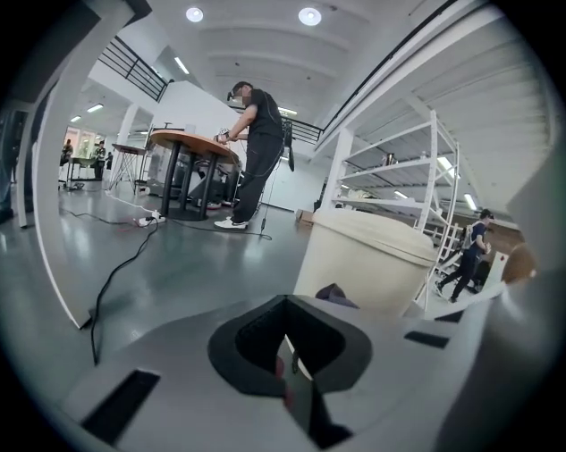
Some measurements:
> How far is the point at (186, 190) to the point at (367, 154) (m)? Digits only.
2.73
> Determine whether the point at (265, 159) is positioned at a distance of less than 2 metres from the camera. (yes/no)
Yes
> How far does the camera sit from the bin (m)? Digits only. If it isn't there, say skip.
0.19
